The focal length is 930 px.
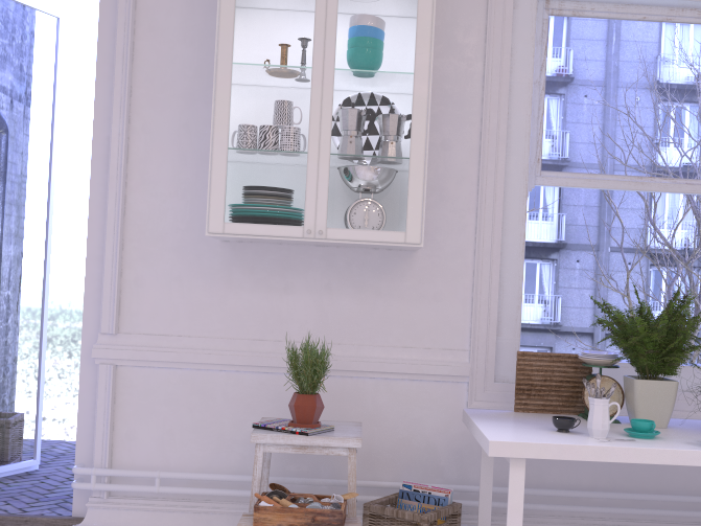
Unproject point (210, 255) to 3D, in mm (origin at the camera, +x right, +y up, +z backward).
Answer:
(-584, 30, -3895)

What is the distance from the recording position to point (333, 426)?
11.3 feet

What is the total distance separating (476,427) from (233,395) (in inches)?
46.2

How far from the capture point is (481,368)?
3.87 m

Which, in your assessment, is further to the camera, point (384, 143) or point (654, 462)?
point (384, 143)

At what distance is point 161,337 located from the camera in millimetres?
3886

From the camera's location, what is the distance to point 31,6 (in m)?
4.75

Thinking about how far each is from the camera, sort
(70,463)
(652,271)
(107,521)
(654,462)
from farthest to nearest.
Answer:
1. (652,271)
2. (70,463)
3. (107,521)
4. (654,462)

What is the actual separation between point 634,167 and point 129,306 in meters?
2.26

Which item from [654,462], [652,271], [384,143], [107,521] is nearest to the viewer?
[654,462]

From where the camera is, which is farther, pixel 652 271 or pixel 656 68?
pixel 652 271

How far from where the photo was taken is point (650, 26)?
405cm

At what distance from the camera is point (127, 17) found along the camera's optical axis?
12.8ft

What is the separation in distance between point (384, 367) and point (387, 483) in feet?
1.56

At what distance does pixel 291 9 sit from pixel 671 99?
173 centimetres

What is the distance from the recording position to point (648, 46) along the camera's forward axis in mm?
4047

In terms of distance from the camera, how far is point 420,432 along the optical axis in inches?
152

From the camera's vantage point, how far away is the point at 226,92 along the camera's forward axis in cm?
351

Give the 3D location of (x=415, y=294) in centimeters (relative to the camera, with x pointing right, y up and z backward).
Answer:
(27, -13, -388)

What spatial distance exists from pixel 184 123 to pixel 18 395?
1826 millimetres

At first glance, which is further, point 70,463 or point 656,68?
point 70,463

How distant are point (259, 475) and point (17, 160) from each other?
2.33 m

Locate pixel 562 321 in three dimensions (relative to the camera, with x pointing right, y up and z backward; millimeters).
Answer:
(1664, -459, -7206)
